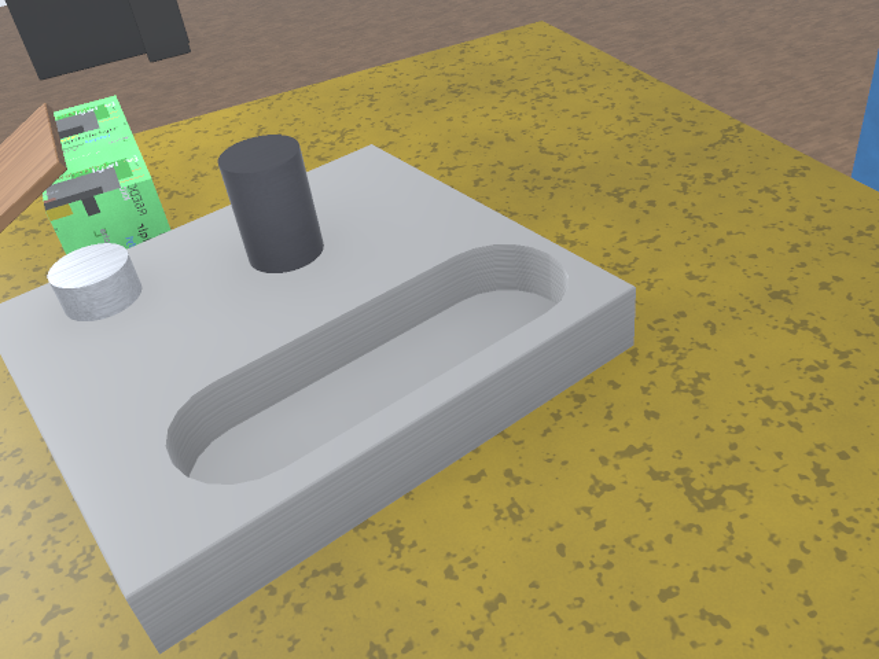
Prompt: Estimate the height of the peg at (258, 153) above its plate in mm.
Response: 44

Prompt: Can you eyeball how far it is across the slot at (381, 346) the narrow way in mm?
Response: 51

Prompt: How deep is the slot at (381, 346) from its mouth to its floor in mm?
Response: 22

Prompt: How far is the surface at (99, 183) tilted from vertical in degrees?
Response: 90

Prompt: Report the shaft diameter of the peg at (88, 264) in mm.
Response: 30

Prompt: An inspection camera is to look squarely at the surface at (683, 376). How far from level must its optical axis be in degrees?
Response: 90

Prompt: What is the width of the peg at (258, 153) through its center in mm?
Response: 31

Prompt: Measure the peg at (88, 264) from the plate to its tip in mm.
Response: 15

